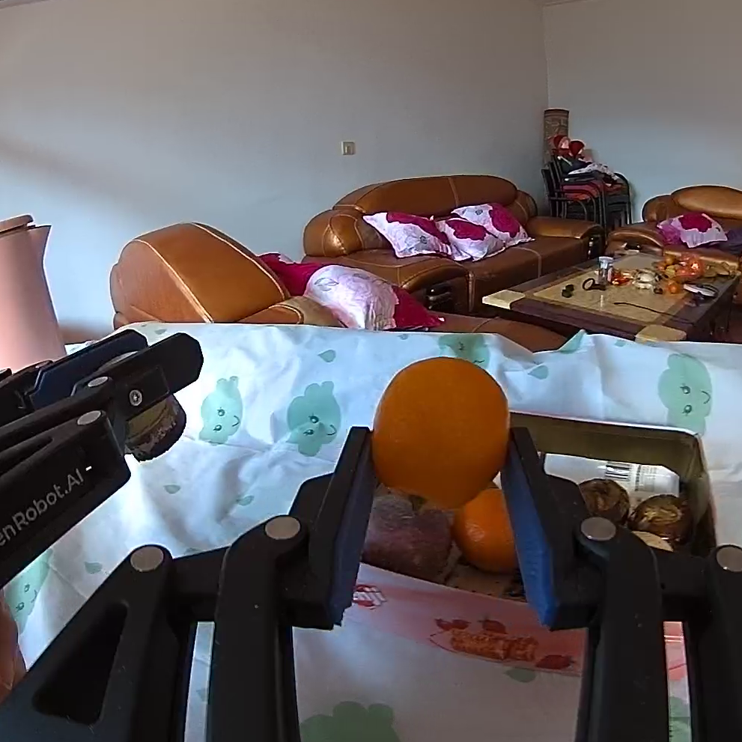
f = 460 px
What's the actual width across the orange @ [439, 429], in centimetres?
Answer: About 3.3 cm
